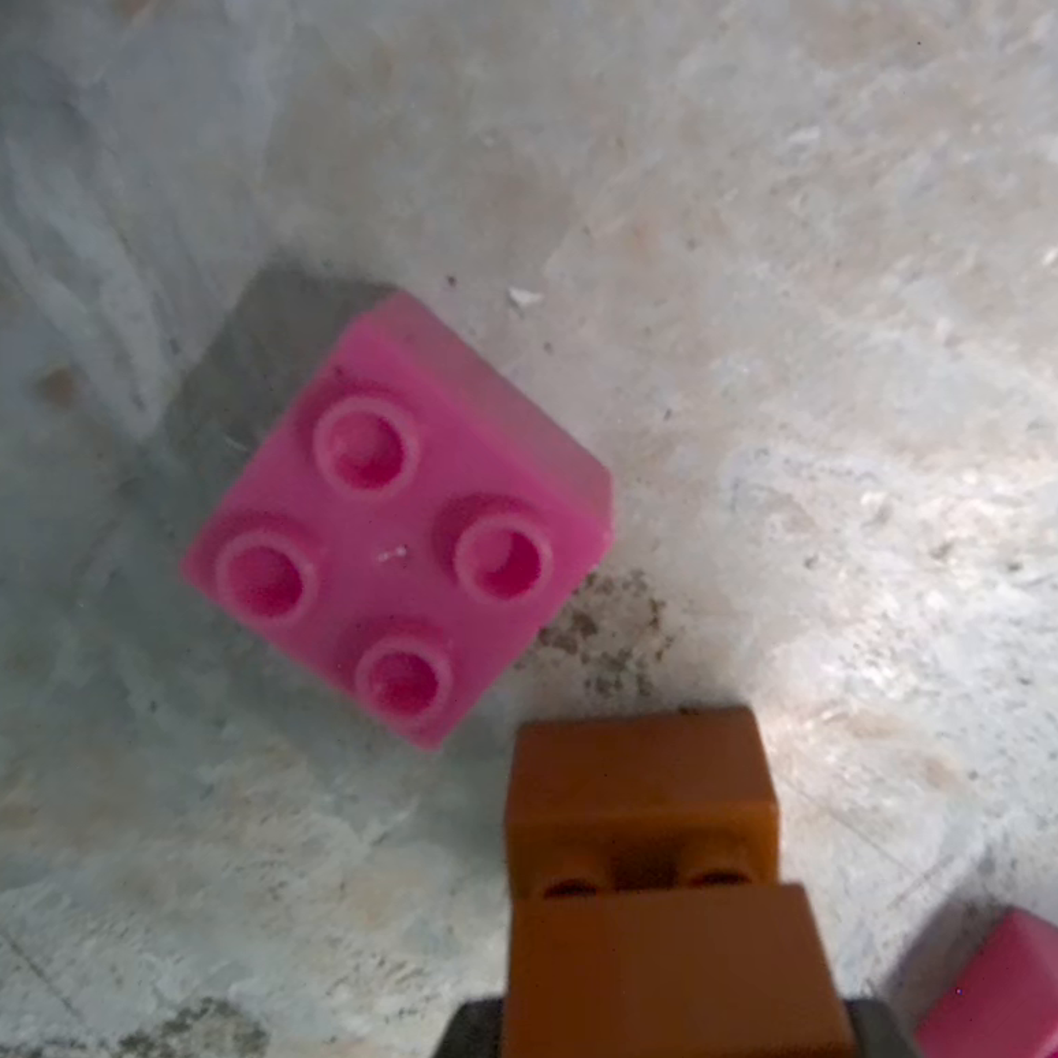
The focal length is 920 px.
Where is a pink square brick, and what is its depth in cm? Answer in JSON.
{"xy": [405, 536], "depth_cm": 9.1}
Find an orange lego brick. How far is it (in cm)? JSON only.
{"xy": [643, 798], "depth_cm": 10.5}
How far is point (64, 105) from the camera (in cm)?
9.3
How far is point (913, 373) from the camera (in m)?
0.107
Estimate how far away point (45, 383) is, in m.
0.103
